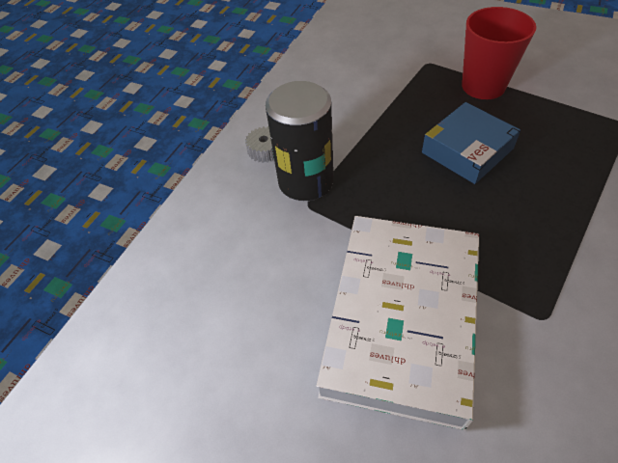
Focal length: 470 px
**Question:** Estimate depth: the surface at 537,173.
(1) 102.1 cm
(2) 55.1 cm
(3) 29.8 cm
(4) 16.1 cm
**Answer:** (2)

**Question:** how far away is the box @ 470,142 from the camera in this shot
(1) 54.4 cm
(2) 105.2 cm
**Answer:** (1)

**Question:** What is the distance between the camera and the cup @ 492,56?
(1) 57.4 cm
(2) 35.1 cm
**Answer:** (1)

